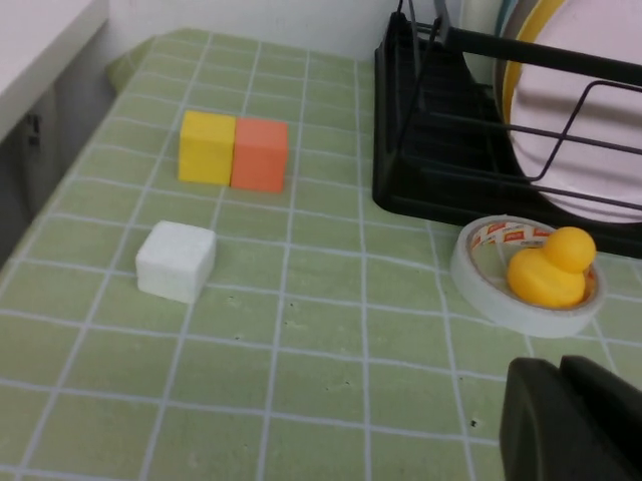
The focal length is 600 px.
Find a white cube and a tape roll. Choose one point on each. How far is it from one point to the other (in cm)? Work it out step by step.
White cube: pixel (178, 260), depth ≈ 29.4 cm
Tape roll: pixel (482, 294), depth ≈ 33.0 cm
Gap across the image ≈ 15.8 cm
Depth gap = 33.0 − 29.4 = 3.6 cm
Distance = √(gap across the image² + depth gap²) = √(15.8² + 3.6²) = 16.2 cm
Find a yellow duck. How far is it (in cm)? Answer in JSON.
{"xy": [550, 267], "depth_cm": 33.8}
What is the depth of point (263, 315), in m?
0.31
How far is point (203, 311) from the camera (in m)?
0.30
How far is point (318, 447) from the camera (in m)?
0.26
